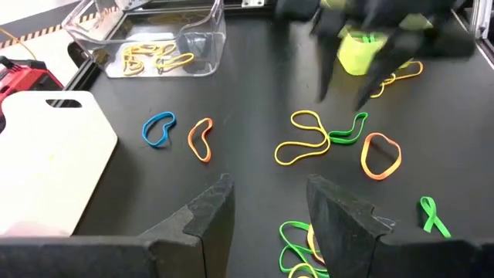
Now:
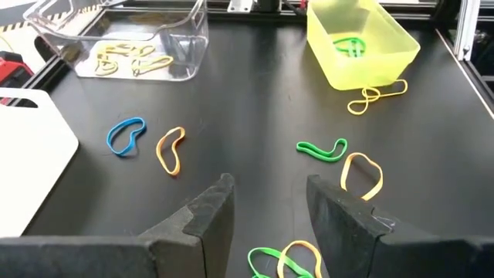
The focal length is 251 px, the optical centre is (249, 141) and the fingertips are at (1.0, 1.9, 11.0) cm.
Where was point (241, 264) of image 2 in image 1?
[272, 238]
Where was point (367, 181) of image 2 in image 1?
[386, 159]
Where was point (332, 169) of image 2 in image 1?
[351, 149]
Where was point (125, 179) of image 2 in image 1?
[161, 168]
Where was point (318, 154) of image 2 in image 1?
[336, 138]
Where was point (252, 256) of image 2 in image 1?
[283, 229]
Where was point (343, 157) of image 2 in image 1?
[361, 137]
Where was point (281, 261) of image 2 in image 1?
[310, 233]
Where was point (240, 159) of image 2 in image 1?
[262, 144]
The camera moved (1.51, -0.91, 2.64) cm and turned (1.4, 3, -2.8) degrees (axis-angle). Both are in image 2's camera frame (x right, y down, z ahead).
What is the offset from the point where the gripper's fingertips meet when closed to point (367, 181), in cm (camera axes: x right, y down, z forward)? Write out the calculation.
Same point in image 1: (386, 159)
Lens distortion: small
With the camera's turn undone = (386, 159) rotated by (-1.4, -3, 2.8) degrees = (369, 171)
Disparity in y = 171 − 181 = -10 px
Pixels from centre = 171 − 141 = 30 px
Depth = (focal length × move down − pixels from centre × move ahead) ÷ disparity = (251 × (-0.91) − 30 × 2.64) ÷ (-10) = (-228.41 − 79.2) ÷ (-10) = -307.61 ÷ (-10) = 30.8 cm
Right of the camera ≈ 14.6 cm
Down from the camera ≈ 4.9 cm
From the fingertips = (right, down, depth) − fingertips = (14.6, 4.9, 30.8) − (1.0, 1.9, 11.0) = (13.6, 3.0, 19.8) cm
Between the fingers? no
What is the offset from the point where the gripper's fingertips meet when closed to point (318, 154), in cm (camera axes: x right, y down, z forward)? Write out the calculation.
Same point in image 1: (336, 138)
Lens distortion: small
With the camera's turn undone = (336, 138) rotated by (-1.4, -3, 2.8) degrees = (321, 148)
Disparity in y = 148 − 154 = -6 px, too small to triangulate
Depth by eye ≈ 32.5 cm
Right of the camera = (x − centre x) × depth ÷ focal length = (318 − 249) × 32.5 ÷ 251 = 8.9 cm
Down from the camera = (y − centre y) × depth ÷ focal length = (154 − 141) × 32.5 ÷ 251 = 1.7 cm
From the fingertips = (right, down, depth) − fingertips = (8.9, 1.7, 32.5) − (1.0, 1.9, 11.0) = (7.9, -0.2, 21.5) cm
Between the fingers? no
